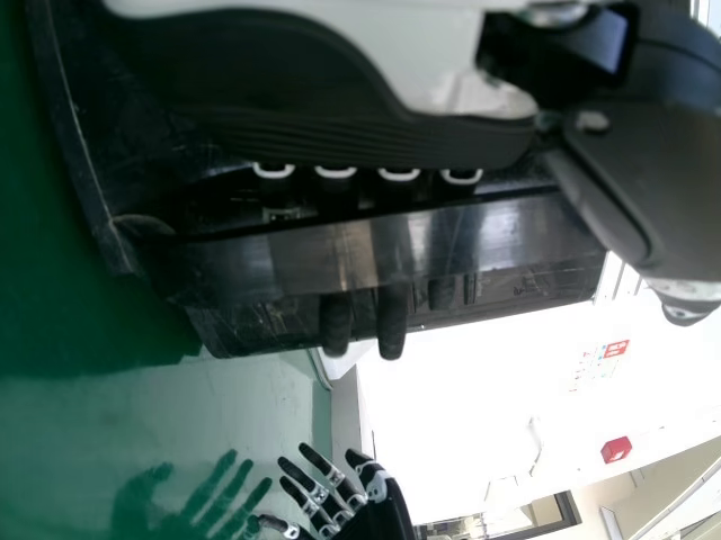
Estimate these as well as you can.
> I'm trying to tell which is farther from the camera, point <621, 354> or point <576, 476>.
Point <576, 476>.
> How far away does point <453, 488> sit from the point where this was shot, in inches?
~42.7 in.
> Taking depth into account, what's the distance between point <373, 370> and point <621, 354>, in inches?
~22.7 in.
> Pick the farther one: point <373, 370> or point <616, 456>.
Point <616, 456>.
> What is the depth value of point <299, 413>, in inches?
~18.5 in.
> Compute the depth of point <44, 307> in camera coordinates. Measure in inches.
~5.0 in.
